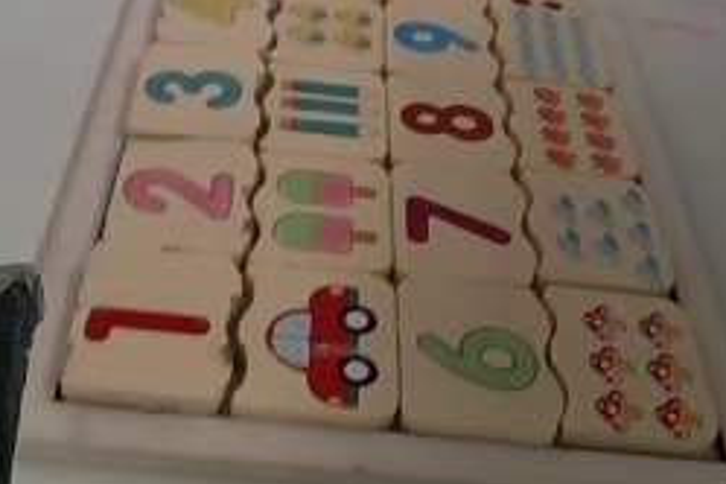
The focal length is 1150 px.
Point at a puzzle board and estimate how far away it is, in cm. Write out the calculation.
Pixel: (371, 240)
Edge pixels: (62, 184), (692, 239)
Span in pixels = √((692 - 62)² + (239 - 184)²) = 632 px
True span ≈ 13.1 cm
Distance from the camera = focal length · true span / span in pixels = 1150 · 13.1 / 632 = 23.8 cm
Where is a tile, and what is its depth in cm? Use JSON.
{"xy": [625, 354], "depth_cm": 20.8}
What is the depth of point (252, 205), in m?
0.230
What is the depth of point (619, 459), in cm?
19.0
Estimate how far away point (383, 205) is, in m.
0.234
